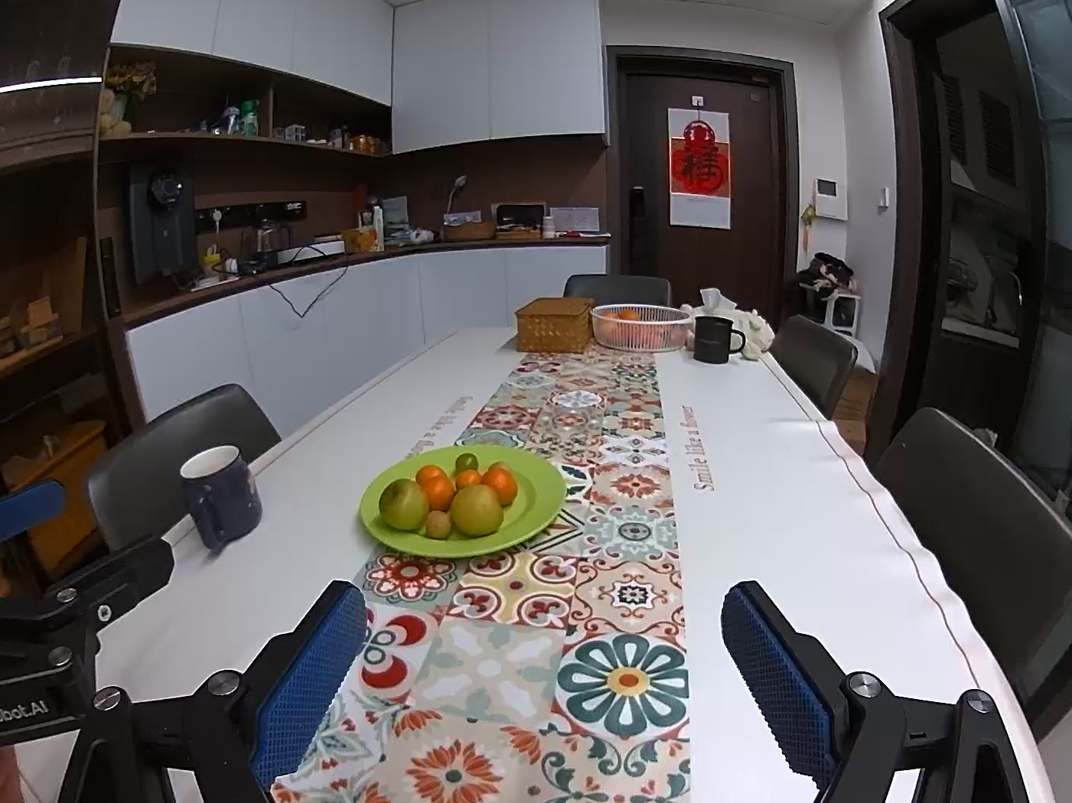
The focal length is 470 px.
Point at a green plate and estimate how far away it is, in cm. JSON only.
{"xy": [539, 482], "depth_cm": 51.7}
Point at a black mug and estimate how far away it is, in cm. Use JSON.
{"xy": [220, 486], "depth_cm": 41.0}
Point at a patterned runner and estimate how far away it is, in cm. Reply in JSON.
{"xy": [500, 759], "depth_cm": 24.3}
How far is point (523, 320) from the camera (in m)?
1.049
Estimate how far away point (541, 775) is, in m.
0.231
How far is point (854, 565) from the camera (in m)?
0.379
